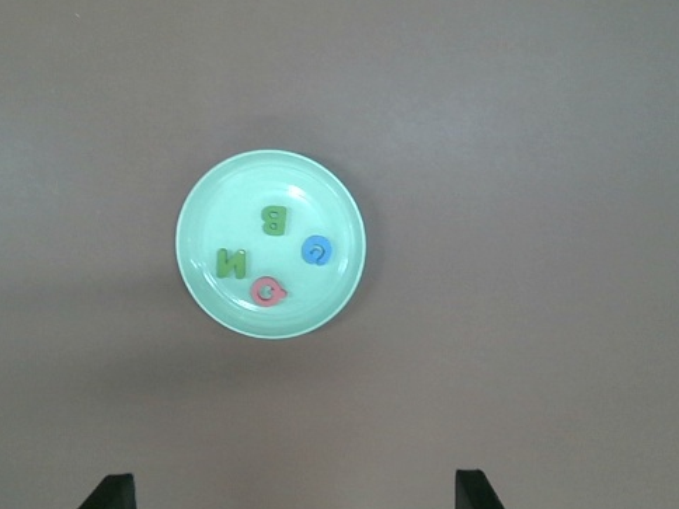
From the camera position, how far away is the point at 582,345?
1.979 feet

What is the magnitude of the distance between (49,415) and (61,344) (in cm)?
9.0

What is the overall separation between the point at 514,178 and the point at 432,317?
172 millimetres

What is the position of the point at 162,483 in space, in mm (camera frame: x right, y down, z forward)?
(-211, 272, 626)

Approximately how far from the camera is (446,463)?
62.1cm

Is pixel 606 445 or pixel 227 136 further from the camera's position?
pixel 606 445

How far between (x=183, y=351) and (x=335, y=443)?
20.5cm

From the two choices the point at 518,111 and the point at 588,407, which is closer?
the point at 518,111

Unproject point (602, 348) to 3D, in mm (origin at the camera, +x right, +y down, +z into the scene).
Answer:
(294, 106, 604)

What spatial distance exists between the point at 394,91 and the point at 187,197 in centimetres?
24.6

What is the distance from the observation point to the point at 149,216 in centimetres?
58.9

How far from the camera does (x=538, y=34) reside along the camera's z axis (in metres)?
0.565

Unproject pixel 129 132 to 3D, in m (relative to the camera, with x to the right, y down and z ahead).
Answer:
(-0.223, -0.129, 0.579)

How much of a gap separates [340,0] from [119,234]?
0.338m

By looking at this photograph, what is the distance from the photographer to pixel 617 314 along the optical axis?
599 millimetres

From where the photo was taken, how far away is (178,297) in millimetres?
599

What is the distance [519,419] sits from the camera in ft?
2.014

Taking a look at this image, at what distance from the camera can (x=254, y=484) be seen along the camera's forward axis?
62.5 centimetres

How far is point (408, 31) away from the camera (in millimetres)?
566

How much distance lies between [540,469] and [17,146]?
2.256 ft

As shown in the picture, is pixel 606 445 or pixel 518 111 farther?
pixel 606 445
